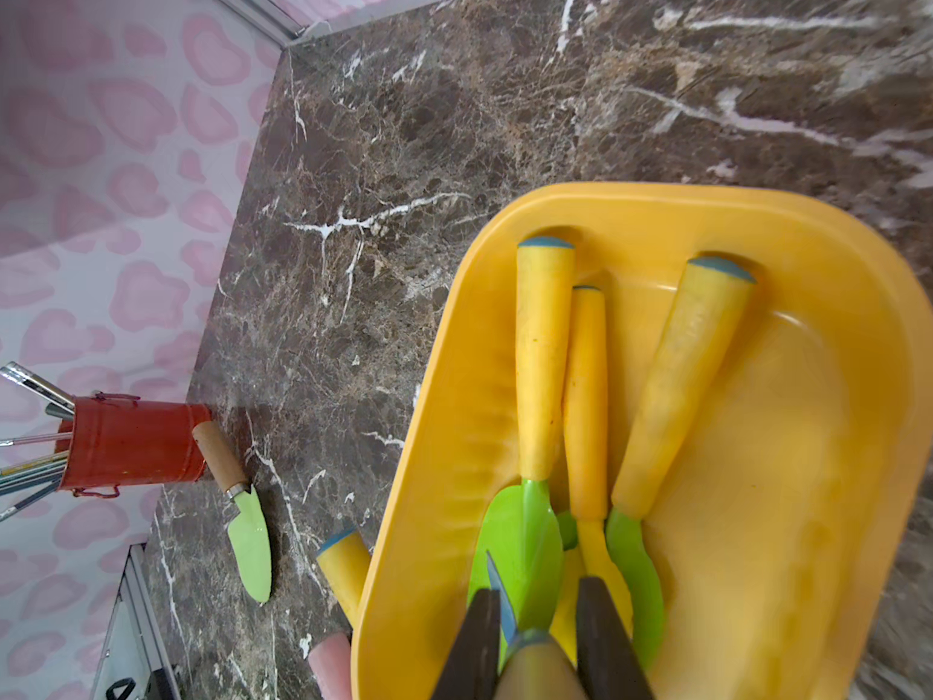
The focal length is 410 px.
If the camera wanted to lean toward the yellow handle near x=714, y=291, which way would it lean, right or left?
right
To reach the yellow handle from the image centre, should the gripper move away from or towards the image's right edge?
towards
